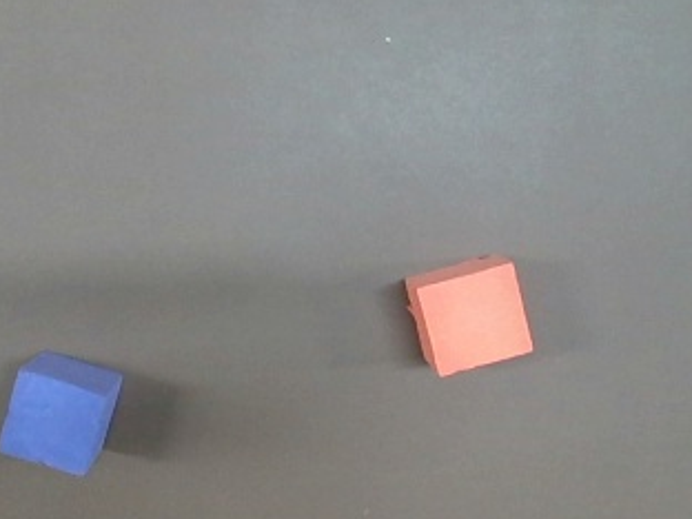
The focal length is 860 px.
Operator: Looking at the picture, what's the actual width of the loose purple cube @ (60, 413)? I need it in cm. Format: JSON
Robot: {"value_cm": 6.7}
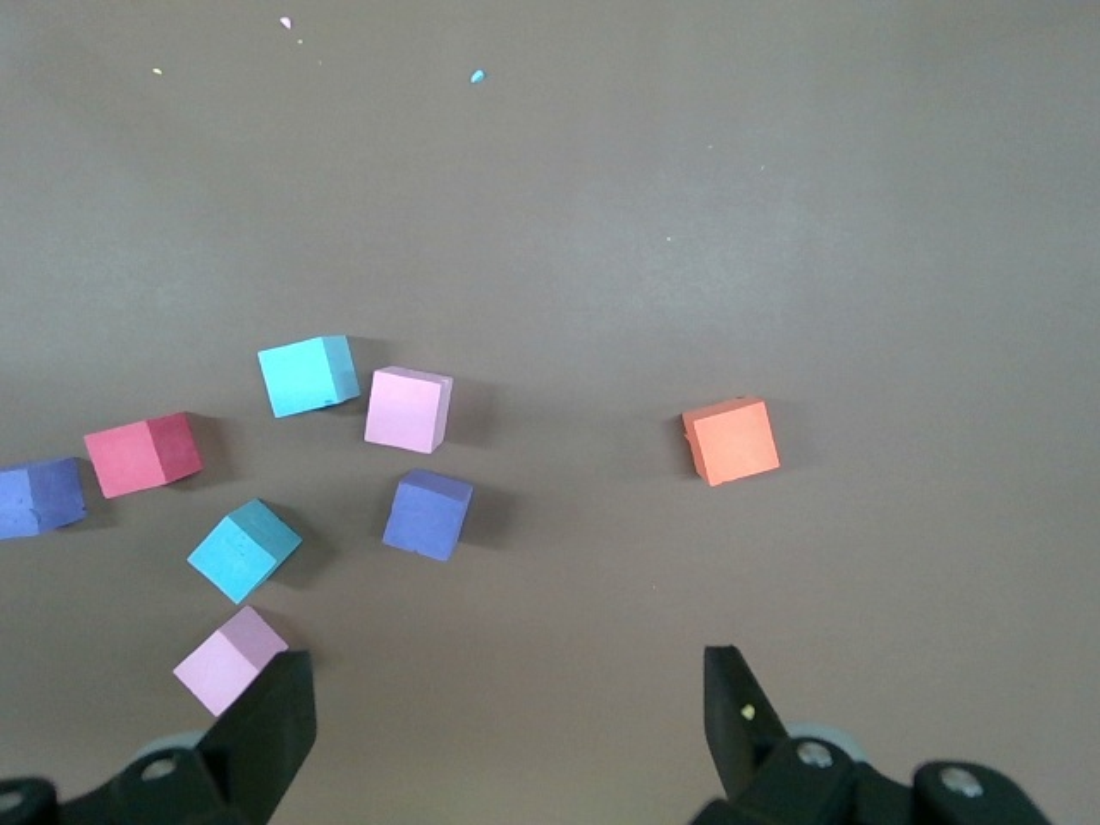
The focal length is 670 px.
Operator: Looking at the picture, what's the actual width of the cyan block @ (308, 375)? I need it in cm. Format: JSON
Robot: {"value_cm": 7.8}
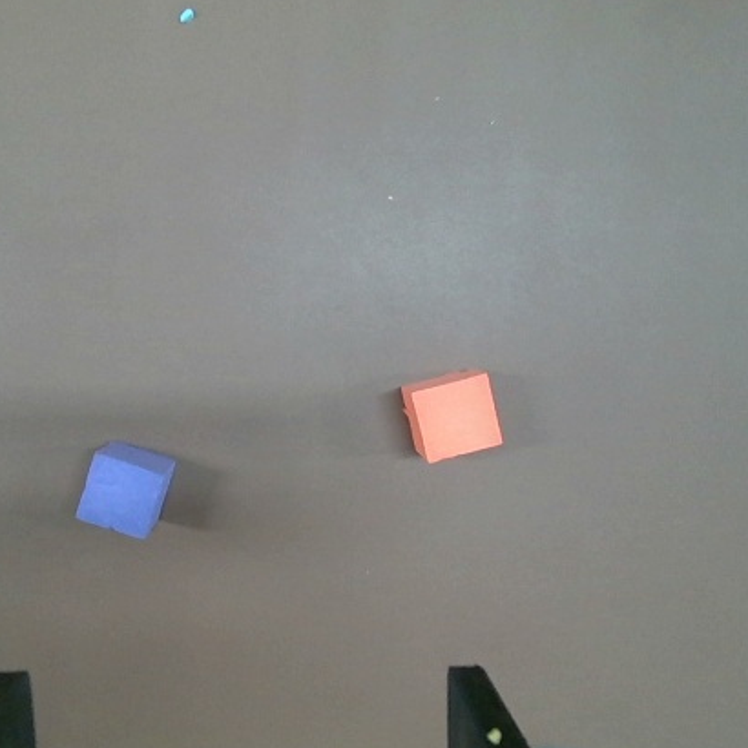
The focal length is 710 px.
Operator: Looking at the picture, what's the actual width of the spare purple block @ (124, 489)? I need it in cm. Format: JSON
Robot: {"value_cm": 6.8}
